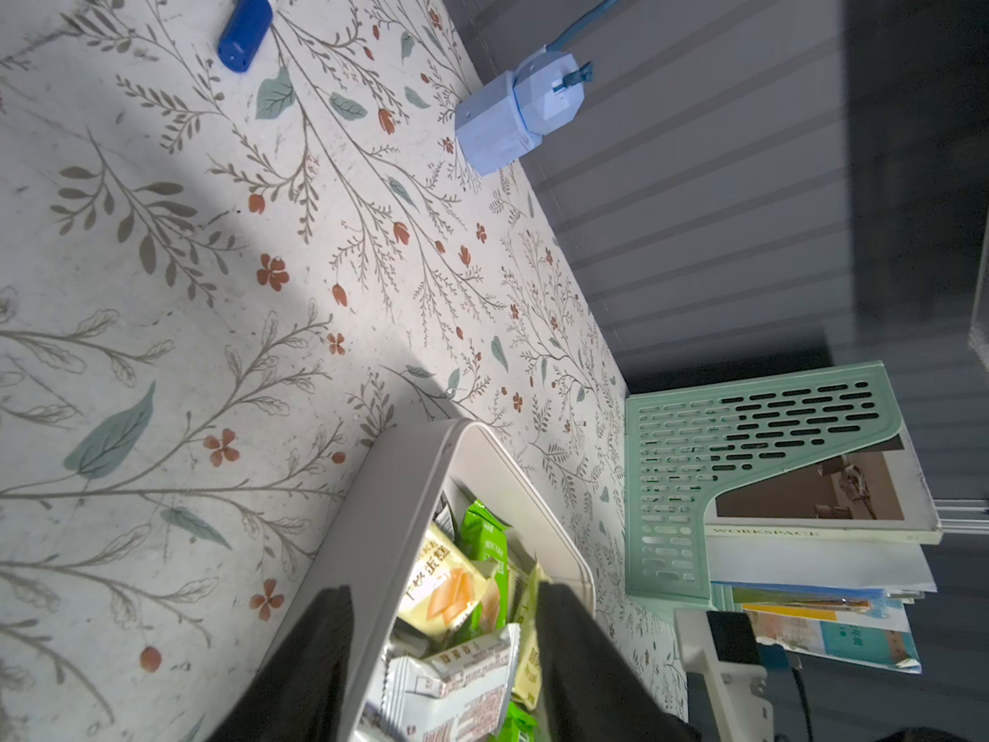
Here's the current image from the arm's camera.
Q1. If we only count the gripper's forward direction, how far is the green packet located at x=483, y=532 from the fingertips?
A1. 12.1 centimetres.

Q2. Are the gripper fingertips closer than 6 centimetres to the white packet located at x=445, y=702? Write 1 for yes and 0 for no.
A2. 0

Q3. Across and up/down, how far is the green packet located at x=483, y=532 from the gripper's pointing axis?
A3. 2.7 centimetres to the right and 10.7 centimetres down.

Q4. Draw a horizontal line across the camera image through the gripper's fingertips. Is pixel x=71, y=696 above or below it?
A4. Below.

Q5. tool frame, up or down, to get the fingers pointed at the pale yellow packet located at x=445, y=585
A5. Down.

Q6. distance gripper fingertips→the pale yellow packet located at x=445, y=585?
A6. 12.4 centimetres.

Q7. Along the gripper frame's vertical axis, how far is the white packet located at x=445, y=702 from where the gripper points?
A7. 12.1 centimetres down.

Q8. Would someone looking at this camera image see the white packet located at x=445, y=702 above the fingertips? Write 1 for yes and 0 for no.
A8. 0.

